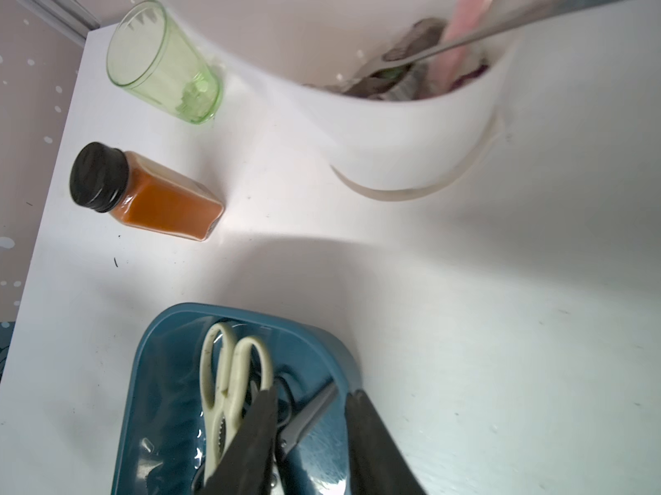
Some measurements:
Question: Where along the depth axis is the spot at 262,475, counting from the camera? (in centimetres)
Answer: 6.7 centimetres

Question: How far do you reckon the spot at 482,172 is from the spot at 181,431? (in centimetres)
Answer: 28.6 centimetres

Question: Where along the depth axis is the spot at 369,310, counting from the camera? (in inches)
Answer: 8.0 inches

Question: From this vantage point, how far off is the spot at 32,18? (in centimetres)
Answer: 34.8 centimetres

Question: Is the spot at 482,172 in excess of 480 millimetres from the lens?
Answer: No

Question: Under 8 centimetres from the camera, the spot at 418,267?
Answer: No

